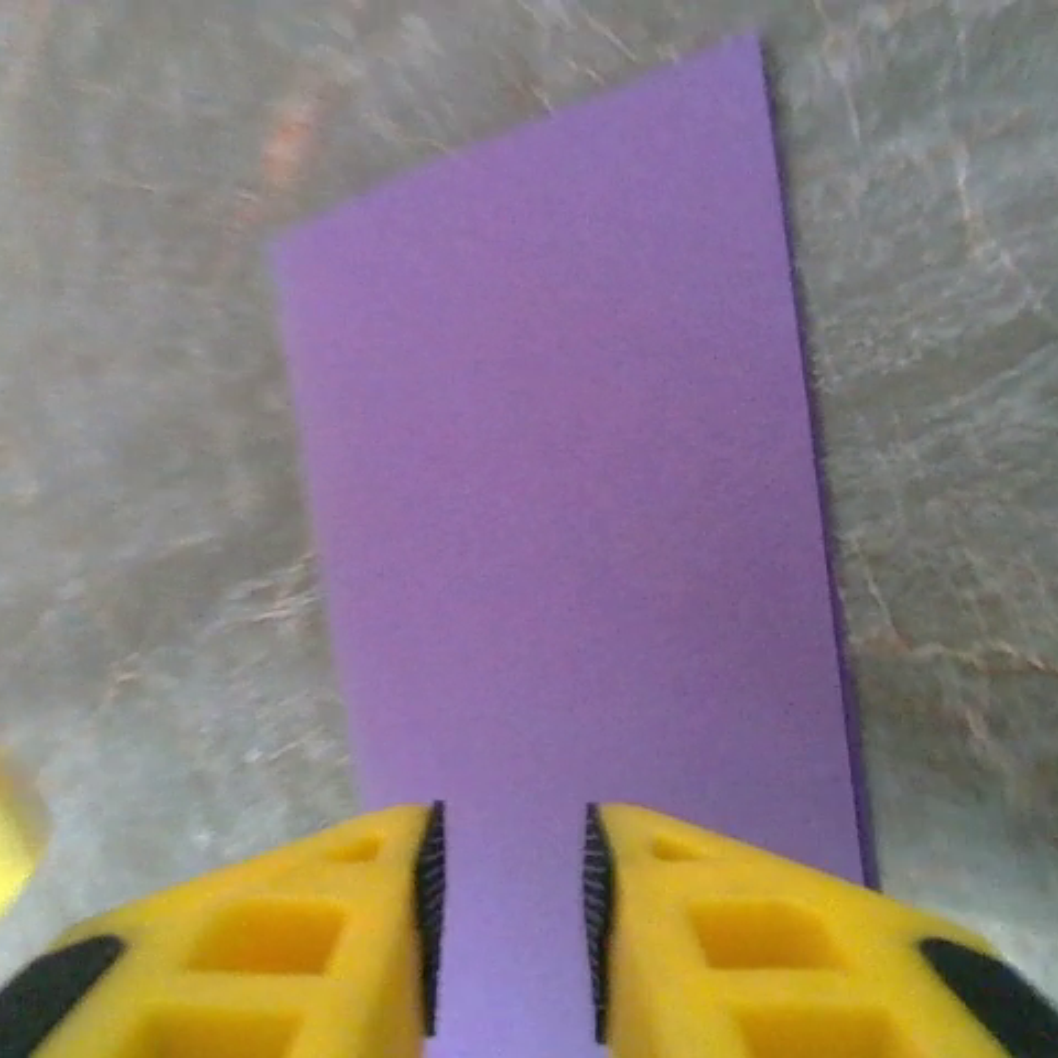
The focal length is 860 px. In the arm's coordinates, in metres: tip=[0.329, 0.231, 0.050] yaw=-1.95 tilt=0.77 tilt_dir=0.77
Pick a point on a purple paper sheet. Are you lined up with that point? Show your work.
Purple paper sheet: pixel (543, 342)
Going straight down, the gripper lands at: (693, 739)
Offset right in the picture ≈ -0.028 m
Offset up in the picture ≈ 0.056 m
Picture right, in the arm's axes = (cos(yaw), sin(yaw)) = (cos(-1.95), sin(-1.95)) = (-0.370, -0.929)
Picture up, in the arm's axes = (-sin(yaw), cos(yaw)) = (0.929, -0.370)
Move = offset right × picture right + offset up × picture up = -0.028 × (-0.370, -0.929) + 0.056 × (0.929, -0.370) = (0.062, 0.005) m
Target = tip + move = (0.329, 0.231) + (0.062, 0.005) = (0.391, 0.236) m
Distance to move = √(0.062² + 0.005²) = 0.062 m
Lined up (within 0.02 m)? 0.062 ≥ 0.02, so no
